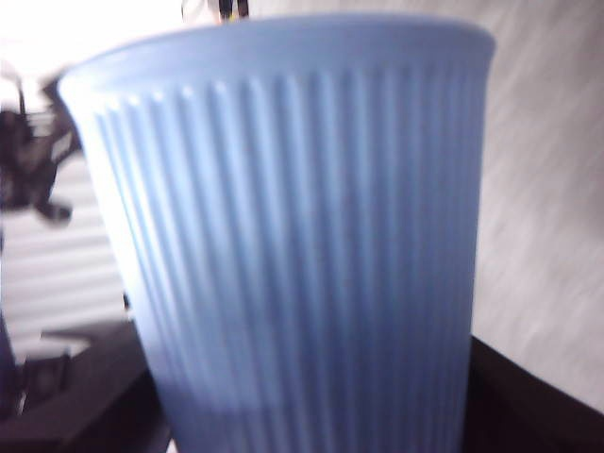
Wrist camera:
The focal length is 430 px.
**Compute the depth of the surface at 289,430 in camera coordinates.**
Approximately 7.1 cm

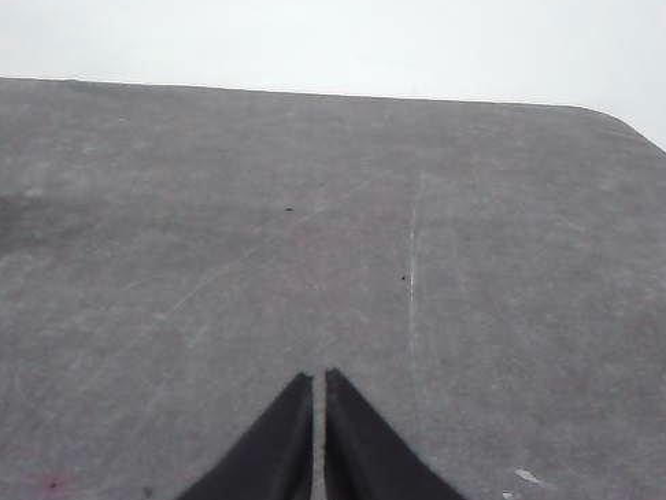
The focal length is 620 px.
**Compute the depth of the surface at 363,471 in camera coordinates.**
Approximately 8.6 cm

